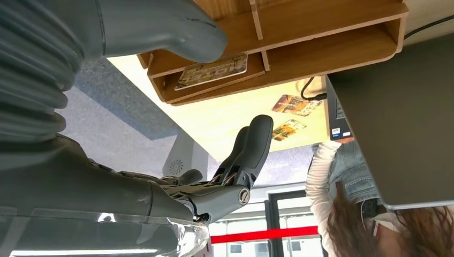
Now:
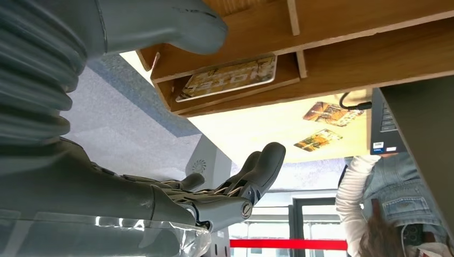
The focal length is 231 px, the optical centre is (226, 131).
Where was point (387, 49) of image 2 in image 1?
[325, 49]
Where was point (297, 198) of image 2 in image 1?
[272, 193]
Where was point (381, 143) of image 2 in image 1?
[338, 129]
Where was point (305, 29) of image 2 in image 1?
[267, 35]
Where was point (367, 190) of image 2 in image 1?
[332, 175]
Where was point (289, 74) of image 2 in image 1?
[257, 68]
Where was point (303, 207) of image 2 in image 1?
[278, 201]
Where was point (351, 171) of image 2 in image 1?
[317, 158]
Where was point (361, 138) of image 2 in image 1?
[322, 126]
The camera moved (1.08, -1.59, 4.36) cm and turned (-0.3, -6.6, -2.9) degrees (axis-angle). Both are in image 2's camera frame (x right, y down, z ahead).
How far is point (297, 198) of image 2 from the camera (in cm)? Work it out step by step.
In image 1: (272, 193)
Lens distortion: small
With the camera's turn undone = (272, 193) rotated by (0.3, 6.6, 2.9) degrees = (297, 197)
Shift in y = 197 - 198 = -1 px, too small to triangulate
Depth ≈ 389.6 cm
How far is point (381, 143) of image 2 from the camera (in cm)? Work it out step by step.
In image 1: (338, 129)
Lens distortion: small
With the camera's turn undone = (338, 129) rotated by (0.3, 6.6, 2.9) degrees = (373, 134)
Shift in y = 134 - 143 = -9 px, too small to triangulate
Depth ≈ 42.6 cm
